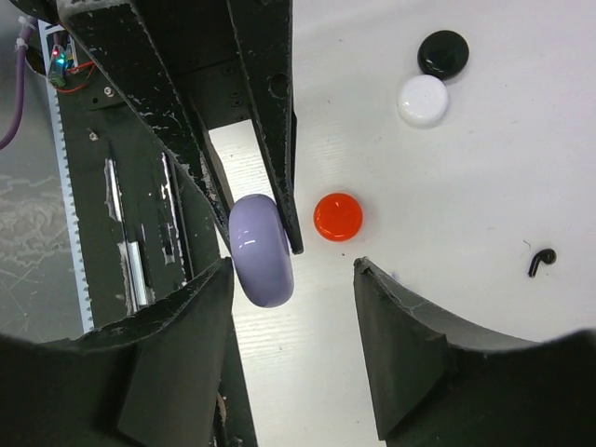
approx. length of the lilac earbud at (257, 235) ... 1.9 inches.
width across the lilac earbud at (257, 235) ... 0.9 inches.
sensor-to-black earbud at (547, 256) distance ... 13.5 inches.
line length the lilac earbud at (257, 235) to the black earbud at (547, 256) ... 12.7 inches.
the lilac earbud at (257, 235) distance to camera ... 5.7 inches.
